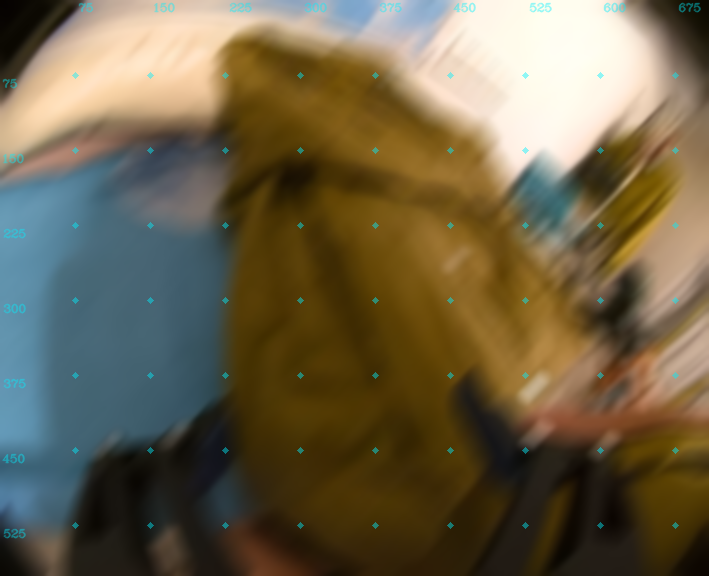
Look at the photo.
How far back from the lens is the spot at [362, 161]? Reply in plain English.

From the lens, the spot at [362, 161] is about 7.4 inches away.

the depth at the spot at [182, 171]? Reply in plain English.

Seen from the camera, the spot at [182, 171] lies at a depth of 6.3 inches.

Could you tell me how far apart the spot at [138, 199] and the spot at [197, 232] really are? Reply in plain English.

Between the spot at [138, 199] and the spot at [197, 232], the distance is 2.3 inches.

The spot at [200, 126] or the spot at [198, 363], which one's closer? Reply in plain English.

In the comparison between the spot at [198, 363] and the spot at [200, 126], the closer to the camera is the spot at [198, 363].

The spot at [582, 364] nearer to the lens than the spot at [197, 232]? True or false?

false

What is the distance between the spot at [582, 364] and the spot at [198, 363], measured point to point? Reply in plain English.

The 3D distance between the spot at [582, 364] and the spot at [198, 363] comes to 69.8 inches.

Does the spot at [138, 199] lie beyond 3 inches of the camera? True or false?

true

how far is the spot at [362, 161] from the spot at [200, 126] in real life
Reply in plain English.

The real-world distance between the spot at [200, 126] and the spot at [362, 161] is approximately 6.4 inches.

